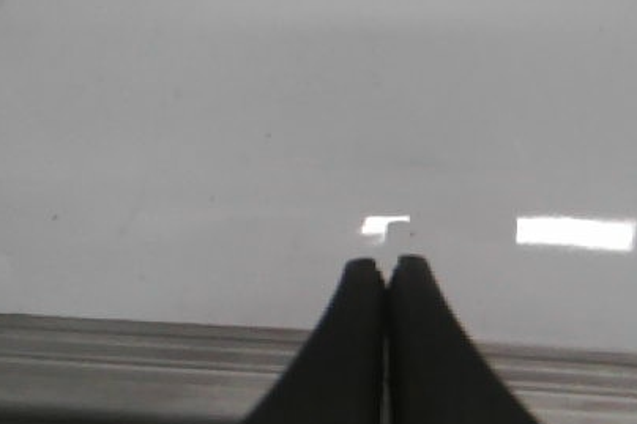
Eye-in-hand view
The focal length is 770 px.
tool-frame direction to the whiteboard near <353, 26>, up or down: Up.
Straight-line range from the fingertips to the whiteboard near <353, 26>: 7.1 cm.
